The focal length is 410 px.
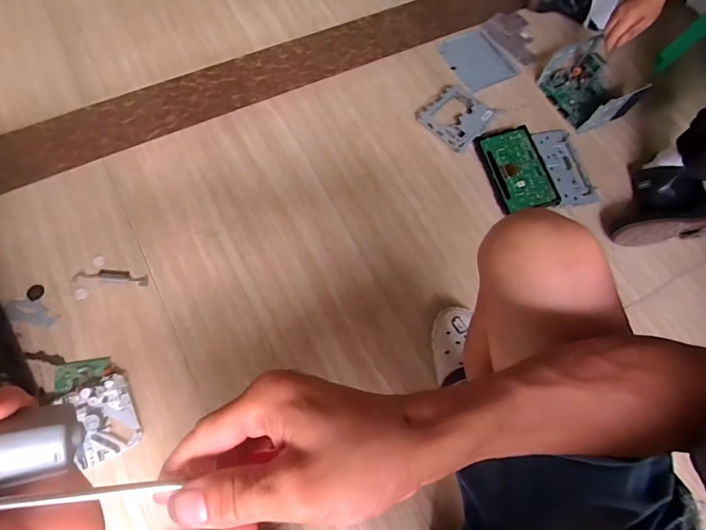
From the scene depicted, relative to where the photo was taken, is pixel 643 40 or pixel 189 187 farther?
pixel 643 40

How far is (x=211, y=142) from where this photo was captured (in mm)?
908

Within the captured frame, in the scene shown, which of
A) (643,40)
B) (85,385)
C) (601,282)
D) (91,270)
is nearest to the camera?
(601,282)

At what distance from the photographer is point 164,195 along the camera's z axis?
0.86 meters

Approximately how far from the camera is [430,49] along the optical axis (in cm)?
103.7

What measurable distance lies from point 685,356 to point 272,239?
0.69 metres

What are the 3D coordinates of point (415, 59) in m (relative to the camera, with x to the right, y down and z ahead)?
(0.156, -0.514, 1.030)

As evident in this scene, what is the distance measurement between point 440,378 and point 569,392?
20.04 inches

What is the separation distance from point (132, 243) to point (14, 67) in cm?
53.8

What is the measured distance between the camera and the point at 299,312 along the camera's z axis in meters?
0.80

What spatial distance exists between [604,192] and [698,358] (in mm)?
783

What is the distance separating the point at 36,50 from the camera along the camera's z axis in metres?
0.94

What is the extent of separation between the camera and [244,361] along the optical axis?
2.408 feet

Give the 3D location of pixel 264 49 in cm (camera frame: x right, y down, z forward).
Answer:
(-22.2, -53.4, 101.6)

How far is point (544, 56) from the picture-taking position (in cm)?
103.8

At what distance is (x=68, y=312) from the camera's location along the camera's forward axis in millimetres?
746

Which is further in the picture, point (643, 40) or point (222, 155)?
point (643, 40)

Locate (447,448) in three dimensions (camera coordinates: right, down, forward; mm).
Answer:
(47, 91, 205)

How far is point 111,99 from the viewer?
94.3 centimetres

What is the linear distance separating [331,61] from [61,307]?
79.4 cm

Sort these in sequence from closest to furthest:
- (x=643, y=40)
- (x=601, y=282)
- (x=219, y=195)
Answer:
(x=601, y=282), (x=219, y=195), (x=643, y=40)

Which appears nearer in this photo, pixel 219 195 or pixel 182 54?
pixel 219 195

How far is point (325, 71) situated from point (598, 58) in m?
0.64
